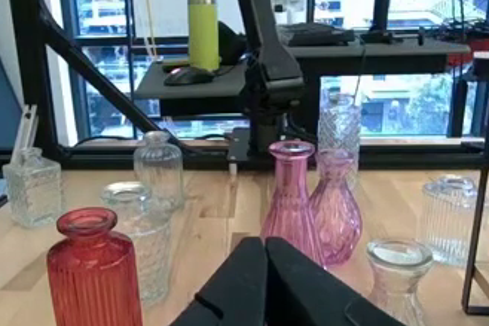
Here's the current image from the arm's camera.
Input: Relative to the ribbed pink vase at 289,224, is the gripper positioned on the left or the right in this image?
[1] left
[2] right
Output: 1
Input: is the robot hand on the right or left of the red vase at 89,261 in this shot?
[1] right
[2] left
Output: 1
